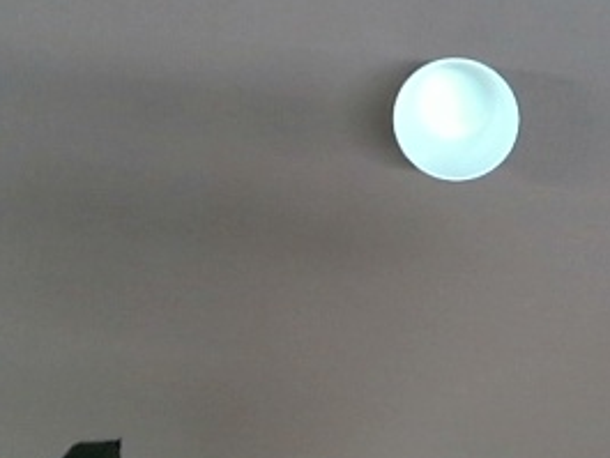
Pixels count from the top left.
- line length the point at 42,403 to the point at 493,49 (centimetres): 43
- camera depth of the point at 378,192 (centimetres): 64
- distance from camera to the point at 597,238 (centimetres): 63
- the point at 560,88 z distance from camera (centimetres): 60
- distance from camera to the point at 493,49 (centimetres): 60
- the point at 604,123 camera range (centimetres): 60
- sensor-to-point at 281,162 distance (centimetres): 65
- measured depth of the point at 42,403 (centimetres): 73
